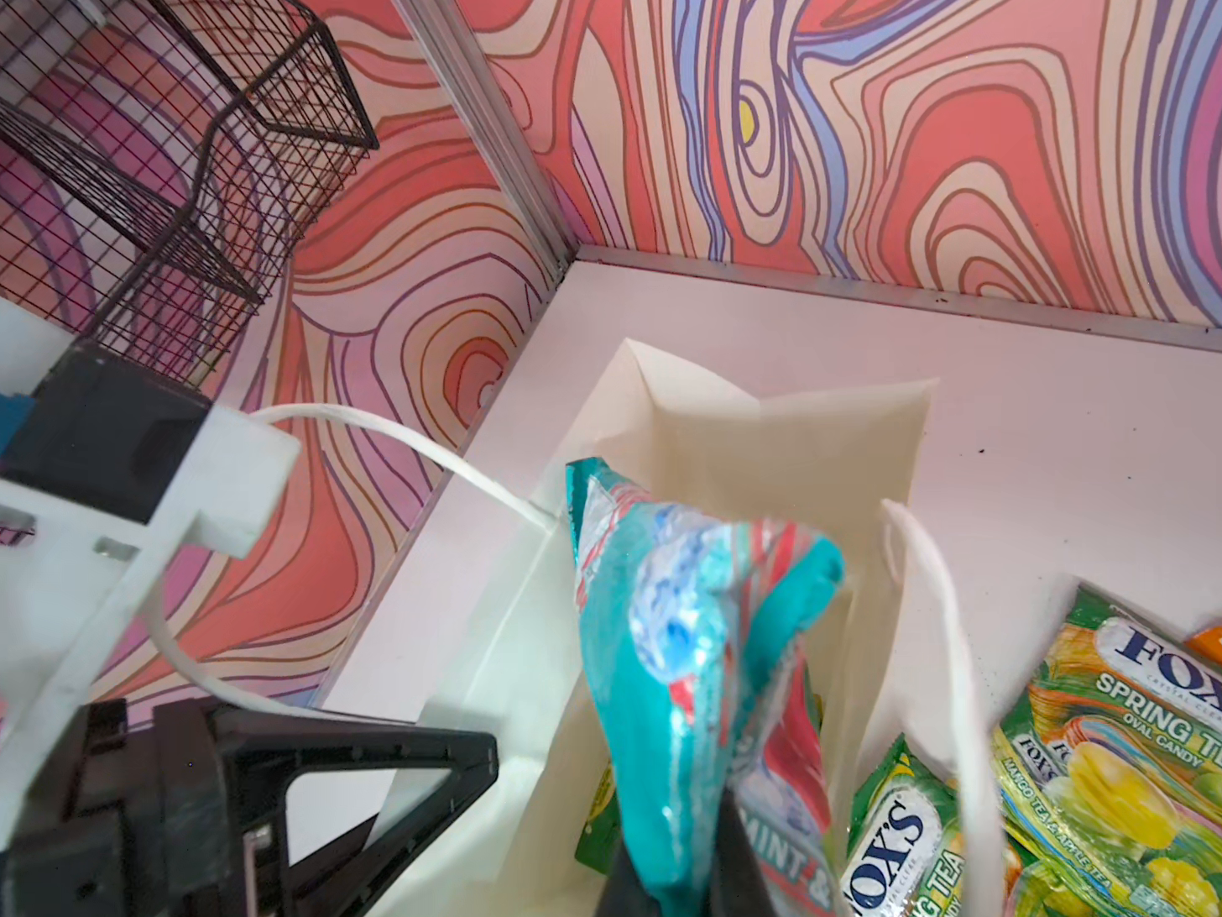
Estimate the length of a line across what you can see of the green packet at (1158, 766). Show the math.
Real size ≈ 13.9 cm
Edge pixels: (1081, 894), (1217, 669)
Size in pixels = √((1217 − 1081)² + (894 − 669)²) = 263 px
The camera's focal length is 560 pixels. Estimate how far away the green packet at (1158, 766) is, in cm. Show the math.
Distance = focal length × real size ÷ size in pixels = 560 × 13.9 ÷ 263 = 29.6 cm
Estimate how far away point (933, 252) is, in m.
0.496
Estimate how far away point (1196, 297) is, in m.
0.430
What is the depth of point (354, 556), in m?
0.585
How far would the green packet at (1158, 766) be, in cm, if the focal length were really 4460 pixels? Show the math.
Distance = focal length × real size ÷ size in pixels = 4460 × 13.9 ÷ 263 = 235.7 cm
